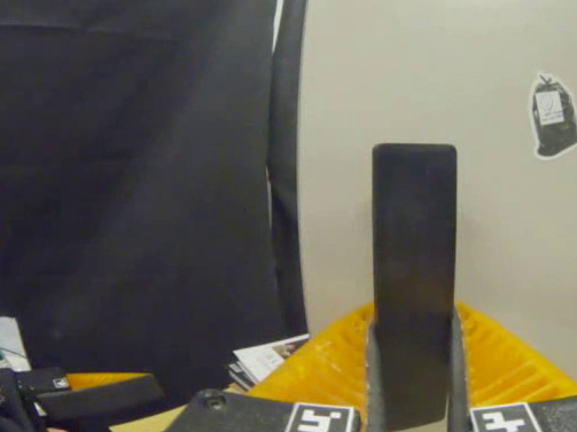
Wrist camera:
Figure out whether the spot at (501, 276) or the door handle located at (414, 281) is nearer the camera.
The door handle located at (414, 281).
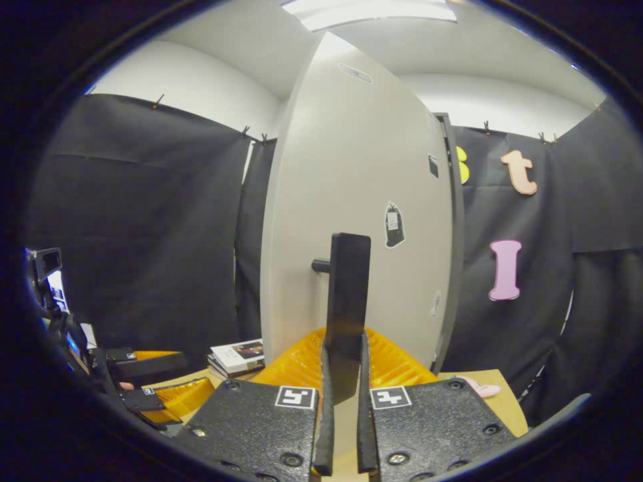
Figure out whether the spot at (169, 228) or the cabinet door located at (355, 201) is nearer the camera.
The cabinet door located at (355, 201).
